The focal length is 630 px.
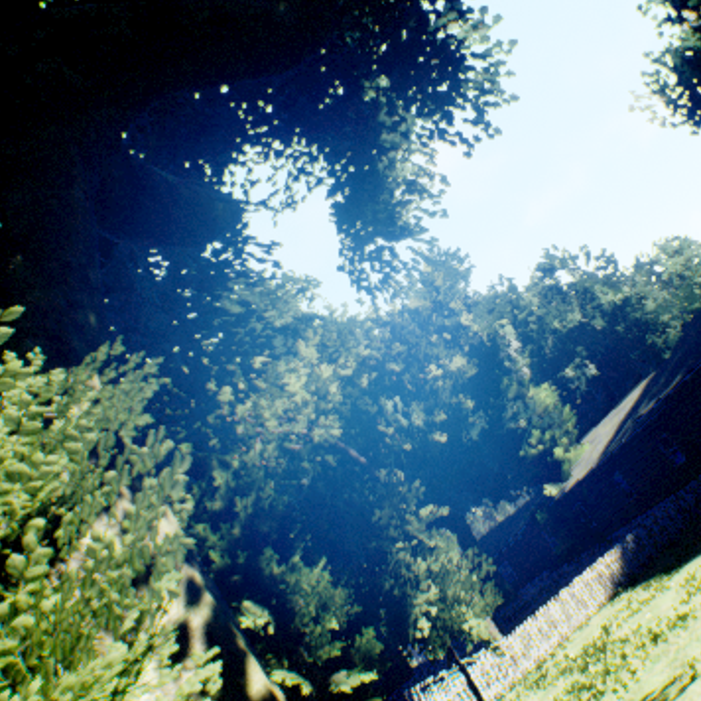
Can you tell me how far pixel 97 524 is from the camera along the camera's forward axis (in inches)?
279

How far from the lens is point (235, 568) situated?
35.4 m

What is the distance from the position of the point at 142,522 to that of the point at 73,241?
25.3 ft

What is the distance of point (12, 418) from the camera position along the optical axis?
3.34 m

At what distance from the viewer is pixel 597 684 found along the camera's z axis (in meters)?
13.6

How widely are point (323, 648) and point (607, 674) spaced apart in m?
19.8

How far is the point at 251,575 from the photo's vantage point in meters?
35.5

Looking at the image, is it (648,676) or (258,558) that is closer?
(648,676)

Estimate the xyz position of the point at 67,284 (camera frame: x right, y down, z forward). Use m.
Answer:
(-3.58, -0.94, 8.88)

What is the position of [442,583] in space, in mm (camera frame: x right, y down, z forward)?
(2654, 6216, 17929)

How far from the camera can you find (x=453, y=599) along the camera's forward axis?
1792 centimetres

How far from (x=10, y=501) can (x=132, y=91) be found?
33.9 feet

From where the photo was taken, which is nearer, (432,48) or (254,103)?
(432,48)

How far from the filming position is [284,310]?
6134 cm

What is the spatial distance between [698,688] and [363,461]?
96.2ft

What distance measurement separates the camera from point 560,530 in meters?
41.0

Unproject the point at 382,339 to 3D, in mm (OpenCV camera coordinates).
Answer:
(2561, -972, 44501)

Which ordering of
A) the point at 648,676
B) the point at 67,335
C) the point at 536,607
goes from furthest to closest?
1. the point at 536,607
2. the point at 648,676
3. the point at 67,335

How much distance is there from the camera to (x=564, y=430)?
40757 mm

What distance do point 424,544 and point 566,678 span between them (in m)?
4.97

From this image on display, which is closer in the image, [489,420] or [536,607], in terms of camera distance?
[489,420]

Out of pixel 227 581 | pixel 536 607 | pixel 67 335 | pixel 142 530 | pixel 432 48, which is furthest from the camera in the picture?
pixel 536 607

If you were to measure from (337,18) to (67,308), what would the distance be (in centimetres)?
1624
